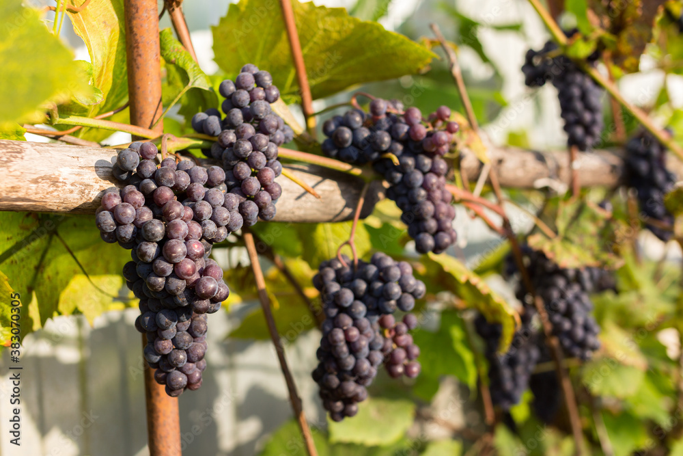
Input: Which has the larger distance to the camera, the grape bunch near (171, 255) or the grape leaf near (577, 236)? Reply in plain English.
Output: Comparing how far the grape bunch near (171, 255) and the grape leaf near (577, 236) are from the camera, the farther is the grape leaf.
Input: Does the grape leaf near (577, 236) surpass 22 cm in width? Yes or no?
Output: No
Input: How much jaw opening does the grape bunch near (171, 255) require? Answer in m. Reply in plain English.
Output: Measured across, the grape bunch near (171, 255) comes to 0.079 m.
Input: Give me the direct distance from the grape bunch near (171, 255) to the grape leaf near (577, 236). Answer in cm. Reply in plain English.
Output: The real-world distance between the grape bunch near (171, 255) and the grape leaf near (577, 236) is approximately 41.7 cm.
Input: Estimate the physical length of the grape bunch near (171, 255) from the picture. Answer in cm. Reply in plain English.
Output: Judging from the image, the grape bunch near (171, 255) is about 14.6 cm long.
